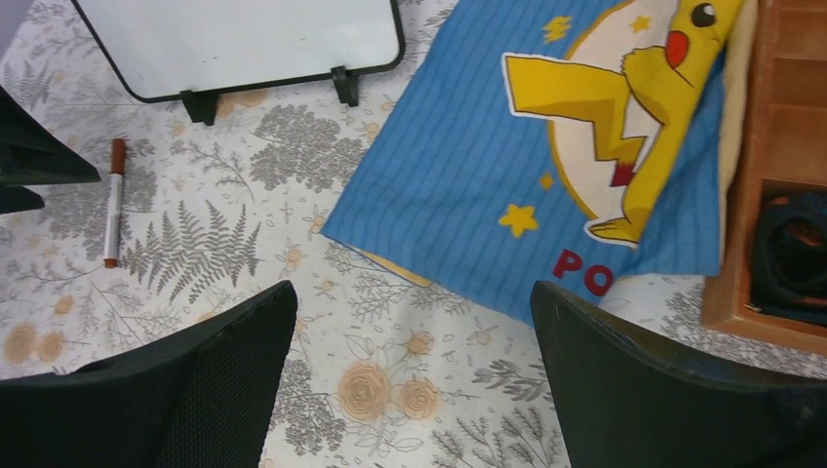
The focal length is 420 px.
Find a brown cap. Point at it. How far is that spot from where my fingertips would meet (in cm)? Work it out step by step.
Where the fingertips would meet: at (415, 290), depth ≈ 14.9 cm
Brown cap: at (119, 145), depth ≈ 43.9 cm
Forward = object depth - fingertip depth = 43.9 - 14.9 = 29.0 cm
Right of the fingertips ≈ -31.3 cm
Down from the fingertips ≈ -11.6 cm
Distance = √(forward² + right² + down²) = √(29.0² + (-31.3)² + (-11.6)²) = 44.2 cm
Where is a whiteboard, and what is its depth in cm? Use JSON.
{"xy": [196, 46], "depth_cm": 37.8}
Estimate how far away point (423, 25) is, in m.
0.397
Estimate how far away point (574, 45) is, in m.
0.346
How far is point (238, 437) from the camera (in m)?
0.101
